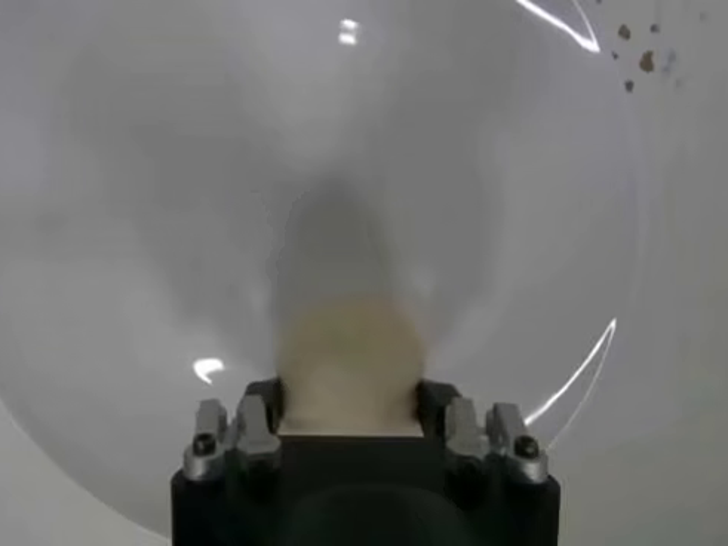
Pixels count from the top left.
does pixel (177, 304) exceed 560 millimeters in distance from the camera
Nope.
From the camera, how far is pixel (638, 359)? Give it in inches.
10.9 inches.
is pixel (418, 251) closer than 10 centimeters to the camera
Nope.
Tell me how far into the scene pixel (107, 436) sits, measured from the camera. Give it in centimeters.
21.8 centimeters.
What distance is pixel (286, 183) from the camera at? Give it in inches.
9.3 inches.
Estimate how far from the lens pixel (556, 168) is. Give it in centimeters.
26.1 centimeters.
